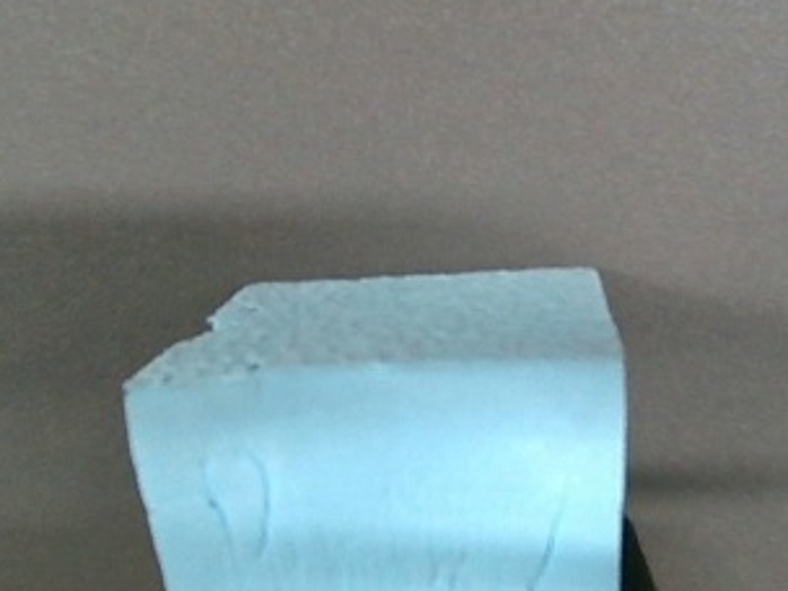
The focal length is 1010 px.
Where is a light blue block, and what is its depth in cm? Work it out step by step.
Position in the image: (377, 462)
Edges: (159, 557), (618, 557)
Size in the image = 618 - 159 = 459 px
Physical size ≈ 5.2 cm
Depth = focal length × physical size / size in the image = 1010 × 5.2 / 459 = 11.4 cm
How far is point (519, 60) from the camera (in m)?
0.166
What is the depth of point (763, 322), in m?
0.175
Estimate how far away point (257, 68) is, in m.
0.166
